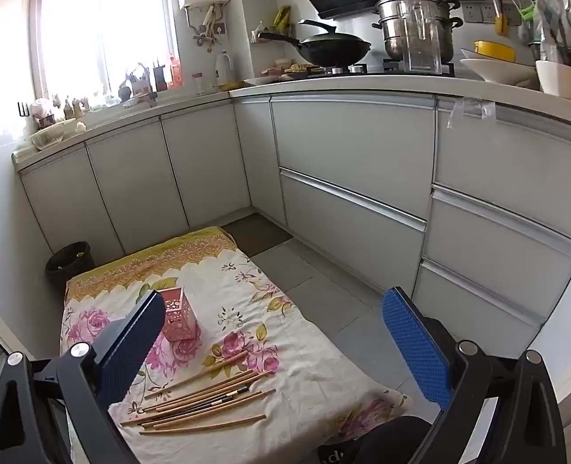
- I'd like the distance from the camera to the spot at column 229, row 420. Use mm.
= 379
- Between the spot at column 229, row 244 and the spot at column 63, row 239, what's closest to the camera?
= spot at column 229, row 244
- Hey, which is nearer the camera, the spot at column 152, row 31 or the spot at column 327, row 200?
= spot at column 327, row 200
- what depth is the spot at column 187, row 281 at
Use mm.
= 726
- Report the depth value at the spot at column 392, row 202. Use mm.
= 739
